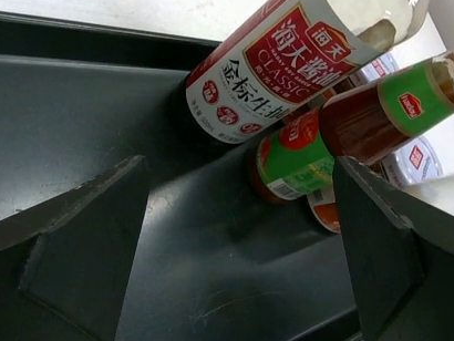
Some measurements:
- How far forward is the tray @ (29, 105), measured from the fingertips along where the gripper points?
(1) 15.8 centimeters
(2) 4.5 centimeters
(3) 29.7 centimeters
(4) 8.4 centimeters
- 4
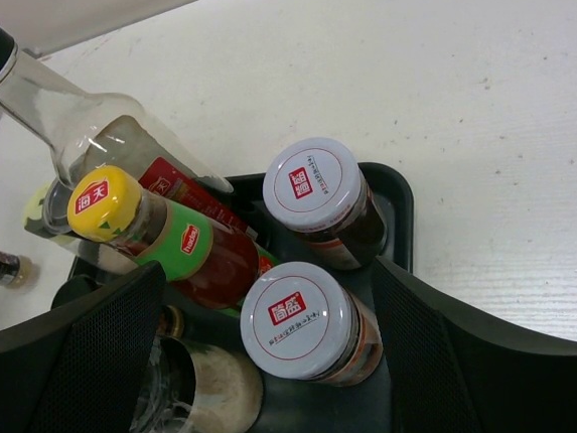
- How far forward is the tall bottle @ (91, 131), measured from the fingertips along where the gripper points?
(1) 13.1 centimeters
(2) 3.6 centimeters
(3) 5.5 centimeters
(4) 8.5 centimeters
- 4
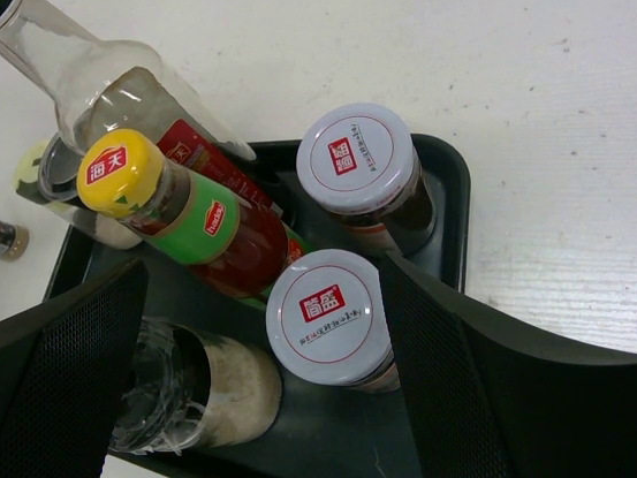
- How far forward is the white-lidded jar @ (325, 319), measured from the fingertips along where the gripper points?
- 1.2 centimeters.
